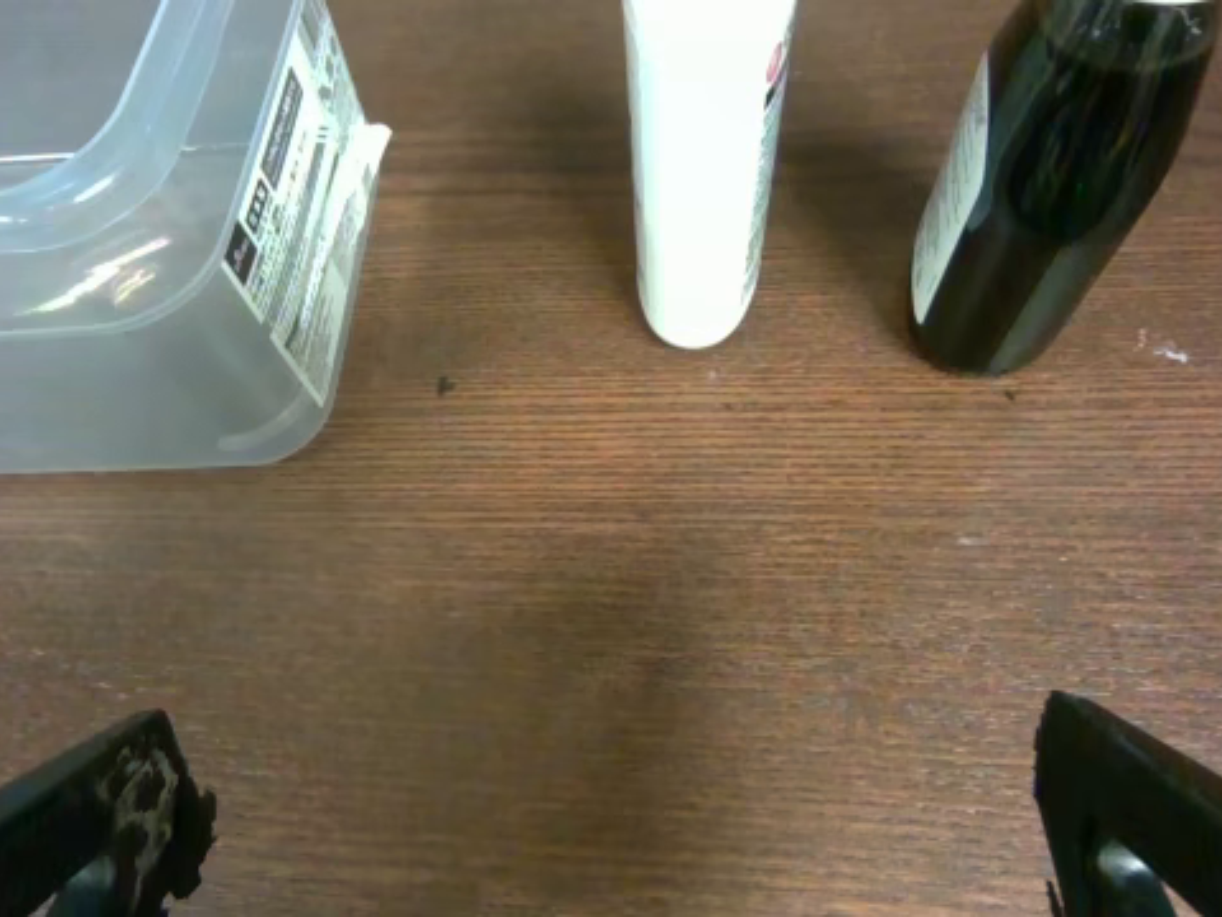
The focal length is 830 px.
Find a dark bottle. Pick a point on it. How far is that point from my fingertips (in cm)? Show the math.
Where the fingertips would meet: at (573, 759), depth ≈ 9.5 cm
Dark bottle: at (1088, 77), depth ≈ 13.1 cm
Forward = object depth - fingertip depth = 13.1 - 9.5 = 3.6 cm
Right of the fingertips ≈ 8.2 cm
Down from the fingertips ≈ -9.5 cm
Total distance = √(forward² + right² + down²) = √(3.6² + 8.2² + (-9.5)²) = 13.1 cm
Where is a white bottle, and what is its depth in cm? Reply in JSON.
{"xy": [711, 47], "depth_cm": 13.2}
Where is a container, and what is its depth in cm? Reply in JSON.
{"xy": [77, 169], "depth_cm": 12.0}
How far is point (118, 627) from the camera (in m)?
0.20
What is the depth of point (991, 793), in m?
0.16
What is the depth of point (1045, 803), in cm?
8.3
